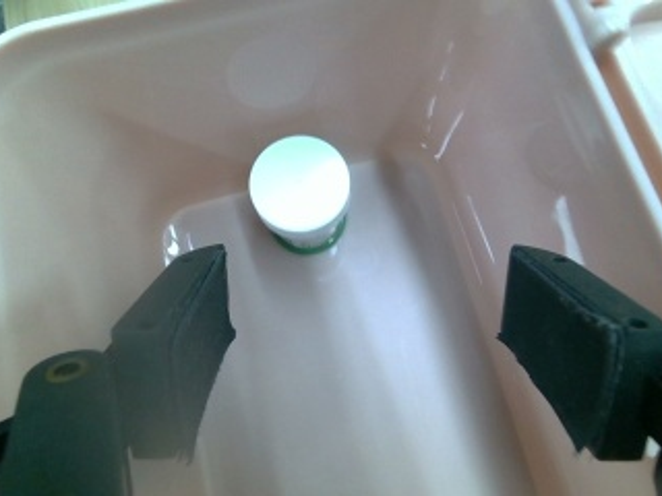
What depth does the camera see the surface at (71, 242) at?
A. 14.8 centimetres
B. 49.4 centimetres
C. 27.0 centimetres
A
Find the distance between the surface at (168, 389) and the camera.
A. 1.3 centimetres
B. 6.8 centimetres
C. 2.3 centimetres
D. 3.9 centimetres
B
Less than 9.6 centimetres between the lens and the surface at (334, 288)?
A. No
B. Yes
A
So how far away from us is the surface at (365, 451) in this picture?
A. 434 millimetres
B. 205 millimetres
B
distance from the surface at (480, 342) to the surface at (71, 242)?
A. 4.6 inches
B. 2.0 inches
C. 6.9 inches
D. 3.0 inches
C
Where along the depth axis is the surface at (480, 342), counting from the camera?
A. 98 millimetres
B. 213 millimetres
B
